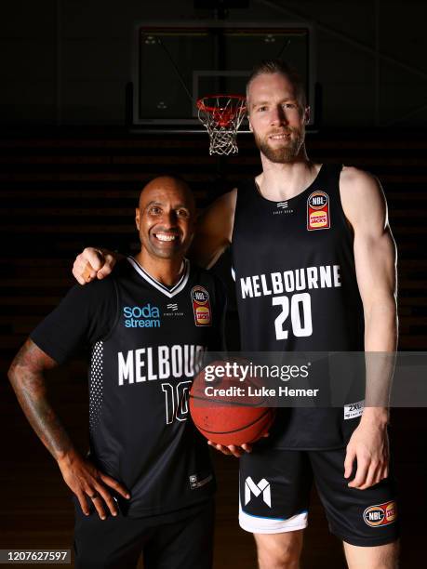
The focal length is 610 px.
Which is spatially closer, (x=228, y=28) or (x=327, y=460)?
(x=327, y=460)

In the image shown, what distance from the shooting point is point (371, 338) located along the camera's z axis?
195cm

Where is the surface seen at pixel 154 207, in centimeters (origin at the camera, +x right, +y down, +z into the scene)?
(-18, -24, 192)

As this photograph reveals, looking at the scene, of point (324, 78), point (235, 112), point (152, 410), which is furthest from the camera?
point (324, 78)

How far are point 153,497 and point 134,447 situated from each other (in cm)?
16

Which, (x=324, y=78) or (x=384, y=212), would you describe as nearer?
(x=384, y=212)

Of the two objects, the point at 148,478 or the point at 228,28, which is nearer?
the point at 148,478

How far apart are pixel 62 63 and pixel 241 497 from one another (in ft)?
31.8

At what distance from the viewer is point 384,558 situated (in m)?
1.96

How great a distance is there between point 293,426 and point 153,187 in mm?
909

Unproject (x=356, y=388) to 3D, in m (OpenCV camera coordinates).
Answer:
(0.48, 0.35, 2.04)

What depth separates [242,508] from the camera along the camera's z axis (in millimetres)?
2133

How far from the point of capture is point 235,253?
216cm

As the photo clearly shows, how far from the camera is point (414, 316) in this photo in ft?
27.4

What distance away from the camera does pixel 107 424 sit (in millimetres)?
1840

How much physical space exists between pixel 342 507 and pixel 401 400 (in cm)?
437

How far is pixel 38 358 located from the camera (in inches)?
71.6

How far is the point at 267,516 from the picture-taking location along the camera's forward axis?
2.08 m

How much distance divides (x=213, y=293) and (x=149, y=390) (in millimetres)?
390

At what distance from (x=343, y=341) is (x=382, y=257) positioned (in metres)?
0.31

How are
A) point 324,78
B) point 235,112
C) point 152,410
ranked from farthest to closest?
point 324,78
point 235,112
point 152,410

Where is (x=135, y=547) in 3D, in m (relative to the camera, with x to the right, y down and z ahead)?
(-0.23, 0.78, 1.81)

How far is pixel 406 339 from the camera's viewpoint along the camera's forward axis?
8.08m
